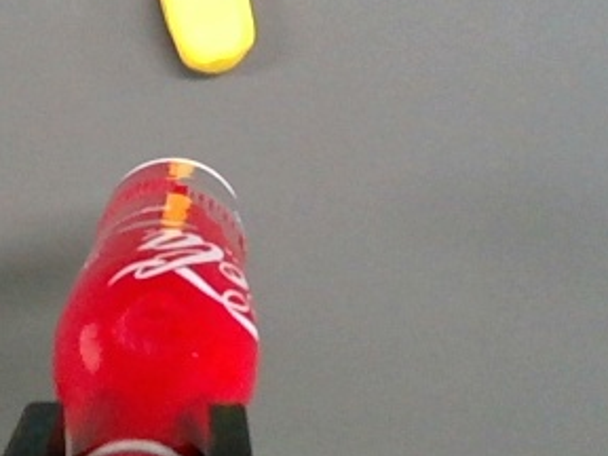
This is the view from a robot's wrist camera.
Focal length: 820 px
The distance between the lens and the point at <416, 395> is 603 millimetres.
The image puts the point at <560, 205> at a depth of 574 millimetres.
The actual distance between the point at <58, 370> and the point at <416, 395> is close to 450 millimetres.
